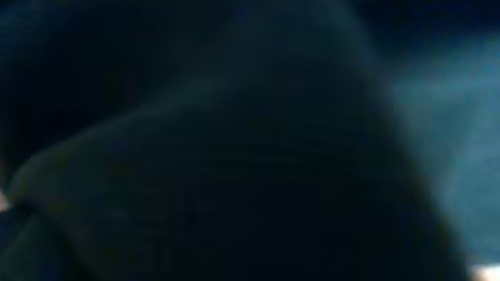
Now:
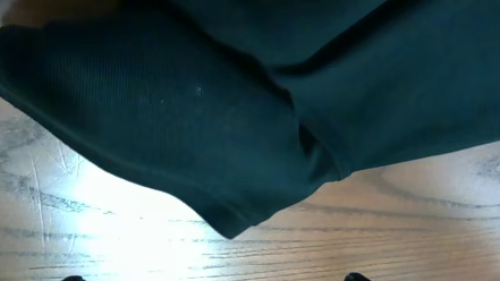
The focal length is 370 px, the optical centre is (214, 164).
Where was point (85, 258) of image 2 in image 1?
out of view
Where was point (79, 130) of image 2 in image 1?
moved
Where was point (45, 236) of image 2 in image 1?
out of view
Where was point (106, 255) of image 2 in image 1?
out of view
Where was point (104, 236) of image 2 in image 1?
out of view
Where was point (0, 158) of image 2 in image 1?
out of view
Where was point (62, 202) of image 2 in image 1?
out of view
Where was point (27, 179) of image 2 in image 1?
out of view
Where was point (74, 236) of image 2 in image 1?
out of view
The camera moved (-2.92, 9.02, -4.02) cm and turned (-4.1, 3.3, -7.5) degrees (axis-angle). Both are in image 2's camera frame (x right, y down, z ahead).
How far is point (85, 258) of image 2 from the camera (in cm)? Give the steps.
Same point in image 1: out of view, so can't triangulate
Depth by eye ≈ 20.4 cm
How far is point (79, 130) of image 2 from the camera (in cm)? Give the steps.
Same point in image 1: it moved, so can't triangulate
Depth by eye ≈ 13.5 cm
